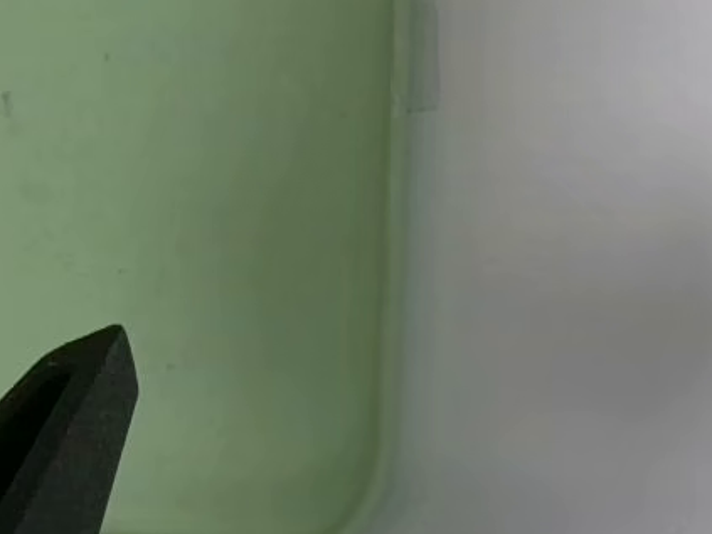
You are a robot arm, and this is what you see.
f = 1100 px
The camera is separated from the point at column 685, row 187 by 0.238 m.
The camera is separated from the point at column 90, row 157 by 0.284 m.
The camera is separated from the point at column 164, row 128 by 0.278 m.
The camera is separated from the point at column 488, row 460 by 0.245 m.
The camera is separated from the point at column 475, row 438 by 0.246 m.
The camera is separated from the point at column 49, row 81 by 0.290 m.
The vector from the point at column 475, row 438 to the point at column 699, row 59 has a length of 0.097 m.
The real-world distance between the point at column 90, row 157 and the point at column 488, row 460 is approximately 0.125 m.
